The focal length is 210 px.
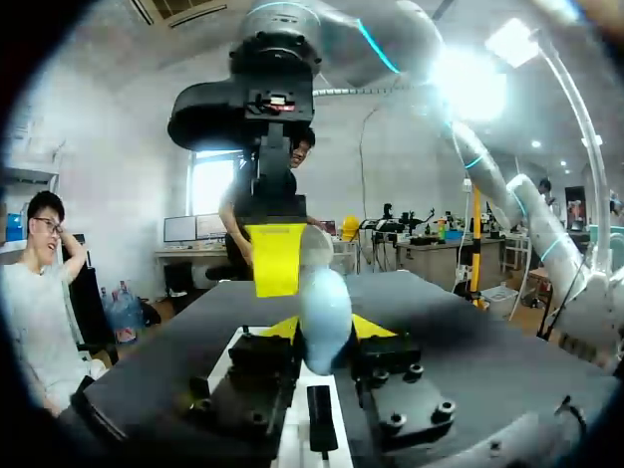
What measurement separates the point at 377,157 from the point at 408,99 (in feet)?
3.85

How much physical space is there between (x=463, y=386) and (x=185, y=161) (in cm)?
359.0

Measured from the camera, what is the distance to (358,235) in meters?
2.45

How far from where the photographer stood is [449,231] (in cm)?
174.9

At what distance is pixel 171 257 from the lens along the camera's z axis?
7.776 ft

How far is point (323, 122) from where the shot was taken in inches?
108.93

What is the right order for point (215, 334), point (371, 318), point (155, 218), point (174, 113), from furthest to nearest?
point (155, 218) → point (371, 318) → point (215, 334) → point (174, 113)

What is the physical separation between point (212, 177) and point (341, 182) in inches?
75.80

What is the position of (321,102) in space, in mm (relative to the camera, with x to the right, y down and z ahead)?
(112, -1948, 2654)

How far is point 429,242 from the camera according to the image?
1.57 metres

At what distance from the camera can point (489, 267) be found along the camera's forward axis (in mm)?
1450

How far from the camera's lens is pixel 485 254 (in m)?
1.45

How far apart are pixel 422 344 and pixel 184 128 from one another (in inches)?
14.99

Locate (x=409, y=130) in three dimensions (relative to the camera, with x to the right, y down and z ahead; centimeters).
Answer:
(147.5, -160.9, 270.8)

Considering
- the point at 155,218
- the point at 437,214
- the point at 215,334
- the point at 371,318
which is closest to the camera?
the point at 215,334

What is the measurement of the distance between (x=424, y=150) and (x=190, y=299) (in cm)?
368.9

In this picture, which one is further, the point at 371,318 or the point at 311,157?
the point at 311,157

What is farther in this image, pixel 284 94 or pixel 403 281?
pixel 403 281

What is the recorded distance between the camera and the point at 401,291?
51.2cm

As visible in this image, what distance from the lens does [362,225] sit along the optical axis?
2.22 meters

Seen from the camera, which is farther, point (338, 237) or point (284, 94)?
point (338, 237)

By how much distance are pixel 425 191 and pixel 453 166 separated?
2.470 ft

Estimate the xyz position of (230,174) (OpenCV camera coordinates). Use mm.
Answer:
(-1217, -882, 2882)
